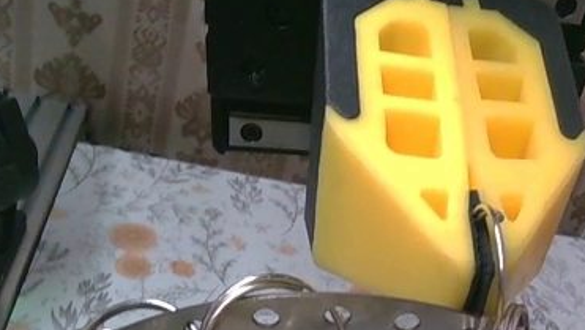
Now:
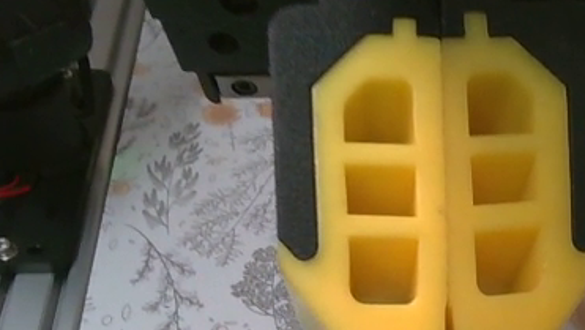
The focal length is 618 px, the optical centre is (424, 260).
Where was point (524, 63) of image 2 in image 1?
moved
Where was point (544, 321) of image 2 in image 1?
moved
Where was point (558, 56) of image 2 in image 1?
moved
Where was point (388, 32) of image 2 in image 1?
moved
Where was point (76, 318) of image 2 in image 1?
out of view
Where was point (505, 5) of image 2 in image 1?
moved
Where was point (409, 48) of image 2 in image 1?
moved
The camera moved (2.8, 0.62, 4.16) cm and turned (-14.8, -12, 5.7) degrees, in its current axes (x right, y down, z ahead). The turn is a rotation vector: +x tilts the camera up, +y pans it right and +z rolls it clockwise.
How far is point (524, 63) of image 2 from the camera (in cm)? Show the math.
In image 1: it moved, so can't triangulate
Estimated depth ≈ 9.6 cm
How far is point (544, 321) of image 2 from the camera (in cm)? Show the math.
In image 1: it moved, so can't triangulate
Estimated depth ≈ 9.5 cm
